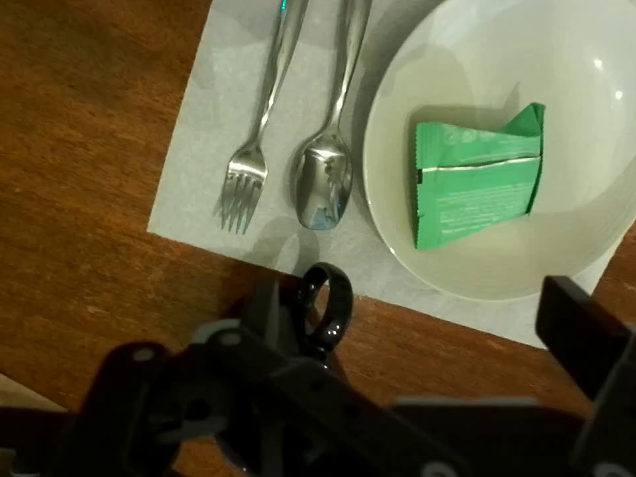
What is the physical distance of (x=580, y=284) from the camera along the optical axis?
1.319 ft

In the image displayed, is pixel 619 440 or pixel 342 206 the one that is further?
pixel 342 206

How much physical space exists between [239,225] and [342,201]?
2.79 inches

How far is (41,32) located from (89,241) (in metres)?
0.128

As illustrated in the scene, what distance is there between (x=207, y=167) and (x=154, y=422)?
0.782ft

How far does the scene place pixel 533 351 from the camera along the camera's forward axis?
415 millimetres

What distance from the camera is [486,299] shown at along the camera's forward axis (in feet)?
1.159

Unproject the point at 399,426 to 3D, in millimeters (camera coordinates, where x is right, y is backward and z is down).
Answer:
(13, -78, 30)

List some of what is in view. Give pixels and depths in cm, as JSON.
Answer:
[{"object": "paper placemat", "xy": [219, 125], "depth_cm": 31.2}, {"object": "spoon", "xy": [324, 178], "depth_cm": 31.1}]

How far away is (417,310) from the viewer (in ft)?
1.243

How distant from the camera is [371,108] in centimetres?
30.0

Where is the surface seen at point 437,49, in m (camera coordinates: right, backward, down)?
(0.076, -0.311, -0.121)

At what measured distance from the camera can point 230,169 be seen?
0.317 metres

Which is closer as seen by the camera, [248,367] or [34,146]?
[248,367]

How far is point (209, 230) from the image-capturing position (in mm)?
331

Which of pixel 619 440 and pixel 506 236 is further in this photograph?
pixel 506 236

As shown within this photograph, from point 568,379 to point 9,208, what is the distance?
18.10 inches

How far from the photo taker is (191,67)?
11.79 inches
